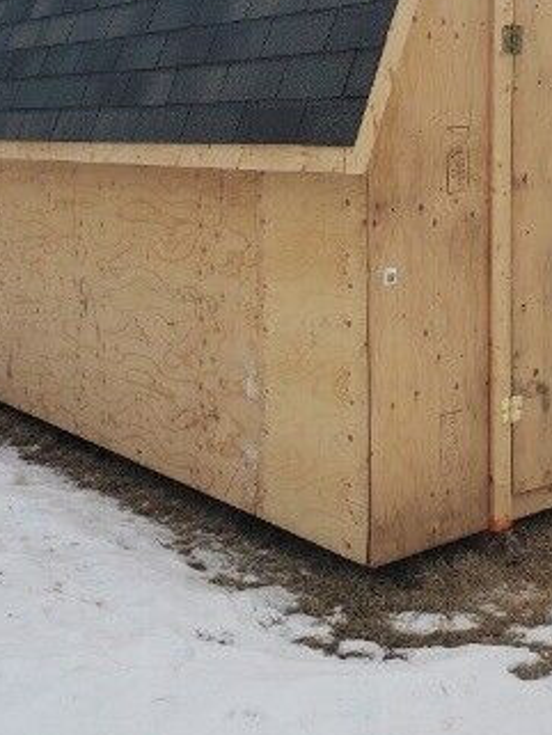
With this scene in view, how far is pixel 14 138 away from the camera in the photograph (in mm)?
6014

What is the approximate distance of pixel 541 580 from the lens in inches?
179

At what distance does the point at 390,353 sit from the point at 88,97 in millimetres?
2153

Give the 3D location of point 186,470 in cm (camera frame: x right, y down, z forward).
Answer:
(-43, 50, 554)

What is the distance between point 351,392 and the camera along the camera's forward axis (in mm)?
4389

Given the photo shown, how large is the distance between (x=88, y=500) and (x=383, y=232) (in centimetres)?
231

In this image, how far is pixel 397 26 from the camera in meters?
3.78

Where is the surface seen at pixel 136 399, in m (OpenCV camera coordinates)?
(-0.72, 0.16, 5.89)

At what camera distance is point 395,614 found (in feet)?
14.0

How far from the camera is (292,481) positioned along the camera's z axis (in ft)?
15.8

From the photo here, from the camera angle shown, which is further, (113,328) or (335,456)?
(113,328)

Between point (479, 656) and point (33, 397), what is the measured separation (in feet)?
12.6

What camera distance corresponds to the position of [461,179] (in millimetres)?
4459

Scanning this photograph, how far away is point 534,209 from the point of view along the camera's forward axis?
15.6ft

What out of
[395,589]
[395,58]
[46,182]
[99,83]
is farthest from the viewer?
[46,182]

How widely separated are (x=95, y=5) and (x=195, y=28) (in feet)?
3.98

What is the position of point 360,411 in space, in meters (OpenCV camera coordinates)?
(0.33, 0.17, 4.37)

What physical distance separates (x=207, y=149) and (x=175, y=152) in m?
0.27

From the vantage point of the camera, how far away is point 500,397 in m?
4.73

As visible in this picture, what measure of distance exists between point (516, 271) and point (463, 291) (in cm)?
33

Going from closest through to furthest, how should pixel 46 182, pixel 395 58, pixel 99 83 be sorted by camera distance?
pixel 395 58, pixel 99 83, pixel 46 182

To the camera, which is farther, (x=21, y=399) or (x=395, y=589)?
(x=21, y=399)

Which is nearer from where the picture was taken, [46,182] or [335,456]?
[335,456]
